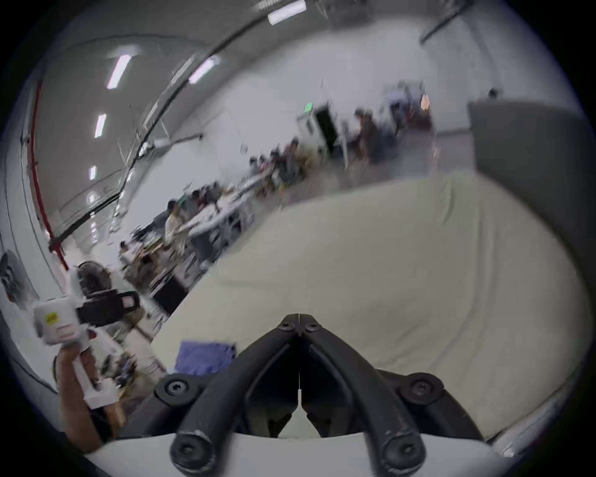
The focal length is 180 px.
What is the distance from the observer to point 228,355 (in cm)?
49.9

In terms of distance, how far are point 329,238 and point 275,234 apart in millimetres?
453

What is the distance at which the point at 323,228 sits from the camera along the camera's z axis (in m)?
1.041

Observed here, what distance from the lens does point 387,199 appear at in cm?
103.4

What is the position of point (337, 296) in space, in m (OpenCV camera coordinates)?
(0.137, 0.199, 0.581)

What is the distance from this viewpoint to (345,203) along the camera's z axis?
1244 mm

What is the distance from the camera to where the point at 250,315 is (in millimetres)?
654

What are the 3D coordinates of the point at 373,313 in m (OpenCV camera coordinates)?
(0.226, 0.222, 0.464)

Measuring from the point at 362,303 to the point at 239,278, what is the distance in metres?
0.673

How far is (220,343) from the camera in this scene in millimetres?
556

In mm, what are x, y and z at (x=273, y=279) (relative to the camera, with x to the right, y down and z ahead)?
(-114, 189, 809)

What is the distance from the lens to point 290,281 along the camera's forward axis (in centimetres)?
75.0

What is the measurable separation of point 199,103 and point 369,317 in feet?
31.778

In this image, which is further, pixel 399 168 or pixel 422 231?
pixel 399 168

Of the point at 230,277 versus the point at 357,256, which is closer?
the point at 357,256

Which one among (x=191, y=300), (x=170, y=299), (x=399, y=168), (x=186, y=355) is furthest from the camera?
(x=399, y=168)

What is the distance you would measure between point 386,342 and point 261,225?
1.363 meters

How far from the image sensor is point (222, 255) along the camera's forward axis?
4.330 feet

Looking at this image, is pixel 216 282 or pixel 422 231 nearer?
pixel 422 231

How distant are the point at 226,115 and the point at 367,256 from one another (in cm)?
860.6

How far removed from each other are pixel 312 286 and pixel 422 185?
1.048 meters

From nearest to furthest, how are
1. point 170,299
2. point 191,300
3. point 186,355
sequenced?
point 186,355 → point 191,300 → point 170,299

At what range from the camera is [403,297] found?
460mm
